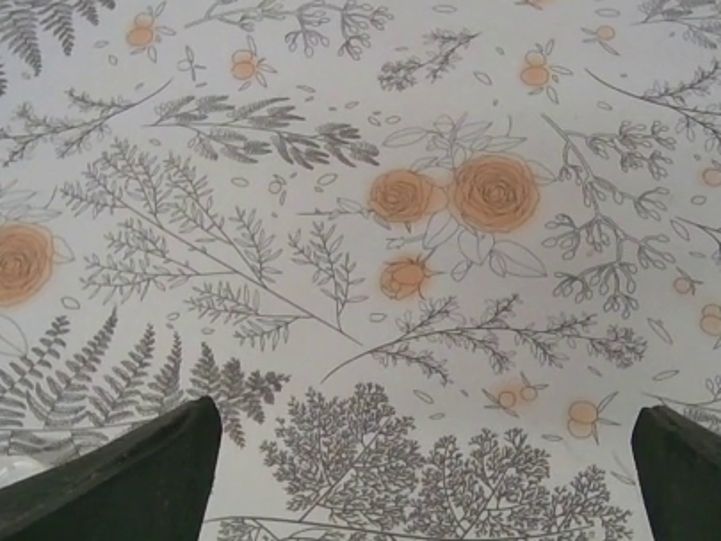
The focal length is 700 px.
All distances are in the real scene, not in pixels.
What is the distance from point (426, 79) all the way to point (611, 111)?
88mm

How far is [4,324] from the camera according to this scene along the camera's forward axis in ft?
1.03

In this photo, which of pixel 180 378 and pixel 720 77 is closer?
pixel 180 378

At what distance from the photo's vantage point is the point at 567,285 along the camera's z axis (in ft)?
0.94

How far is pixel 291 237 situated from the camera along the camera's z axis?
313 millimetres

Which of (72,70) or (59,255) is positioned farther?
(72,70)

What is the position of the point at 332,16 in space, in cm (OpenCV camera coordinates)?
(-1.3, -12.5, 35.9)

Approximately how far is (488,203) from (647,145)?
0.08m

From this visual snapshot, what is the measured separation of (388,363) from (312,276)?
0.05m

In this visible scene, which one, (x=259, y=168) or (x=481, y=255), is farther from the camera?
(x=259, y=168)

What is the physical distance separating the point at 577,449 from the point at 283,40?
0.781 ft

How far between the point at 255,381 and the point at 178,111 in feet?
0.46

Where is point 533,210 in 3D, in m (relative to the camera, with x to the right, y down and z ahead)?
(0.076, -0.026, 0.303)

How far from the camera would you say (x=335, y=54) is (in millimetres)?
350

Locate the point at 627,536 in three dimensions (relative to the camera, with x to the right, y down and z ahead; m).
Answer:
(0.099, 0.099, 0.245)

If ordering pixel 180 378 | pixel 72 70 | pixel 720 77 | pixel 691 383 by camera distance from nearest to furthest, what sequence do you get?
1. pixel 691 383
2. pixel 180 378
3. pixel 720 77
4. pixel 72 70

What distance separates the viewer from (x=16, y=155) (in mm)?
348

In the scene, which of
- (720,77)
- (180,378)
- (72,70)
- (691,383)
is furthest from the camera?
(72,70)

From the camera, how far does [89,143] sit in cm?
34.6

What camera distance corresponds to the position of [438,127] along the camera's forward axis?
0.33 metres

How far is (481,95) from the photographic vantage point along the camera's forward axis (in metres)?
0.33

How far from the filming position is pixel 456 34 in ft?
1.14

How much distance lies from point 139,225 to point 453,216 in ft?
0.46
